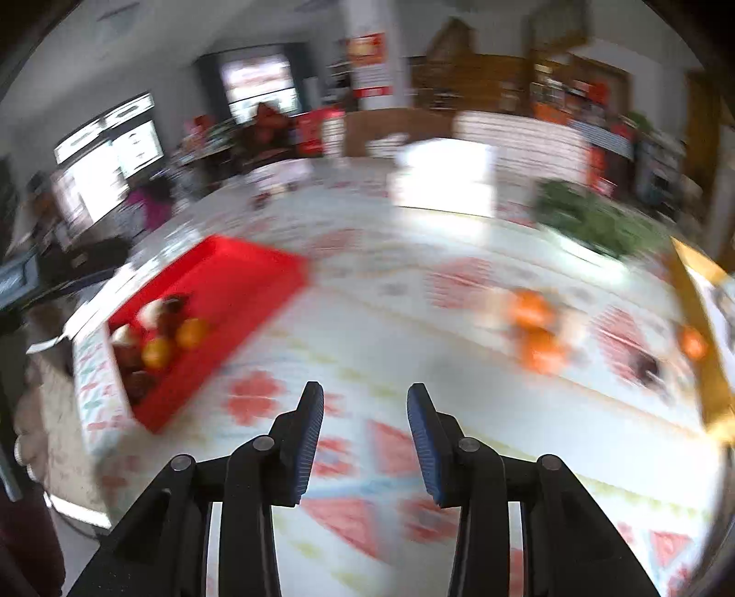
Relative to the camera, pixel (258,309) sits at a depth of 25 cm.
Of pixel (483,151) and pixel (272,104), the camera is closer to pixel (483,151).
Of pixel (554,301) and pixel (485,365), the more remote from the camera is pixel (554,301).
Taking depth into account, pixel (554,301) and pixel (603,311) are 6 cm apart.
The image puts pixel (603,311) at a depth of 21 cm.
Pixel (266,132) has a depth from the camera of 287 cm.
